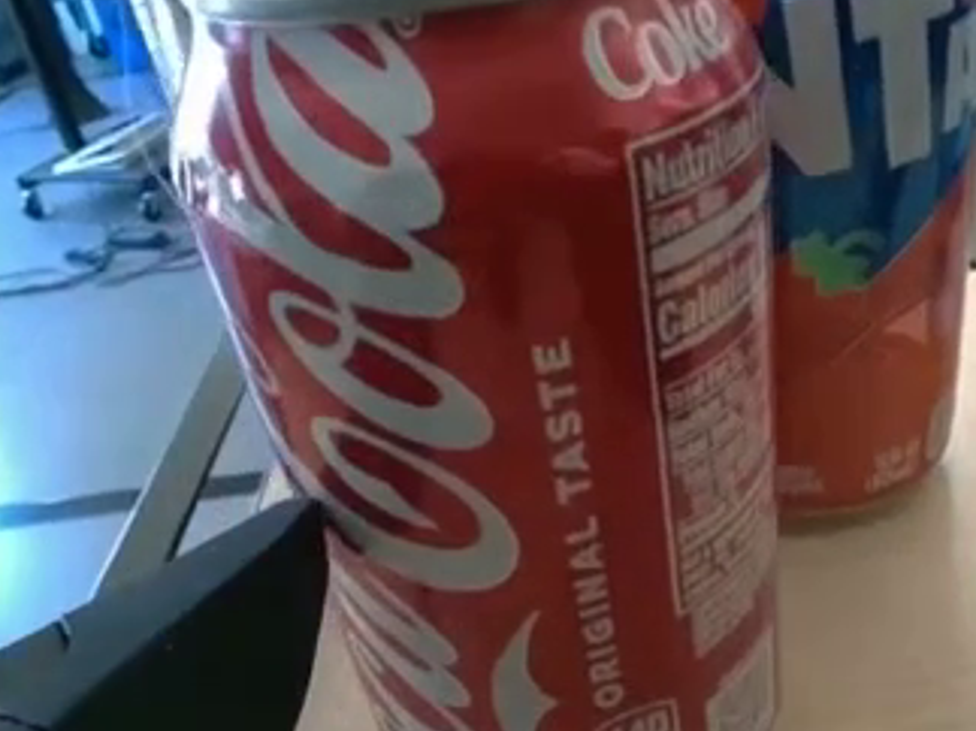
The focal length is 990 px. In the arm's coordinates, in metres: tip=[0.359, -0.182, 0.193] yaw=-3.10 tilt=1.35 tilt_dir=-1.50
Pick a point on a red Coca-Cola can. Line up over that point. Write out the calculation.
Red Coca-Cola can: at (494, 354)
Where the gripper would land: (694, 551)
Offset right in the image: about -0.015 m
Offset up in the image: about -0.003 m
Image right, in the arm's axes = (cos(yaw), sin(yaw)) = (cos(-3.10), sin(-3.10)) = (-0.999, -0.042)
Image up, in the arm's axes = (-sin(yaw), cos(yaw)) = (0.042, -0.999)
Move = offset right * image right + offset up * image up = -0.015 * (-0.999, -0.042) + (-0.003) * (0.042, -0.999) = (0.015, 0.004) m
Target = tip + move = (0.359, -0.182) + (0.015, 0.004) = (0.374, -0.178) m
Distance to move = sqrt(0.015^2 + 0.004^2) = 0.016 m
Lined up before the move (within 0.02 m)? 0.016 < 0.02, so yes
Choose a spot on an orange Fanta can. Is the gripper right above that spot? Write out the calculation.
Orange Fanta can: at (856, 170)
Where the gripper would land: (694, 551)
Offset right in the image: about 0.033 m
Offset up in the image: about 0.066 m
Image right, in the arm's axes = (cos(yaw), sin(yaw)) = (cos(-3.10), sin(-3.10)) = (-0.999, -0.042)
Image up, in the arm's axes = (-sin(yaw), cos(yaw)) = (0.042, -0.999)
Move = offset right * image right + offset up * image up = 0.033 * (-0.999, -0.042) + 0.066 * (0.042, -0.999) = (-0.030, -0.067) m
Target = tip + move = (0.359, -0.182) + (-0.030, -0.067) = (0.329, -0.249) m
Distance to move = sqrt((-0.030)^2 + (-0.067)^2) = 0.073 m
Lined up (within 0.02 m)? 0.073 >= 0.02, so no
